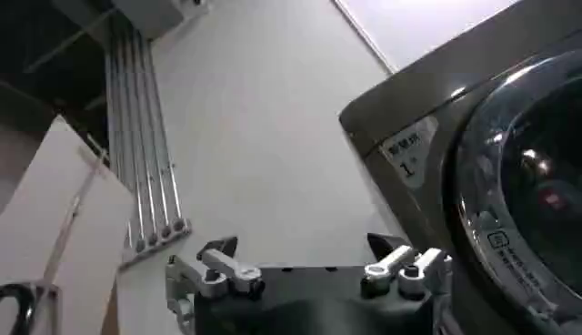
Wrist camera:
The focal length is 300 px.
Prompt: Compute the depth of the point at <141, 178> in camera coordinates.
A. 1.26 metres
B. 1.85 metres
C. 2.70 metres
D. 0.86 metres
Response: B

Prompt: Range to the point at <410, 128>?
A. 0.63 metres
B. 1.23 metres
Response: A

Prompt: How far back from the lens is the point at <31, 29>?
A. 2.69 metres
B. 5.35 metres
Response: A

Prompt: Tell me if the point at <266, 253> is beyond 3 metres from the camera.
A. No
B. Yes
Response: A

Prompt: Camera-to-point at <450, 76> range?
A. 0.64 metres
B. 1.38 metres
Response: A

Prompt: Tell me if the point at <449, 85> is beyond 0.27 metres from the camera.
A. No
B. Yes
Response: B

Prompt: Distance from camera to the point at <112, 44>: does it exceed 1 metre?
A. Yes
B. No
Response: A

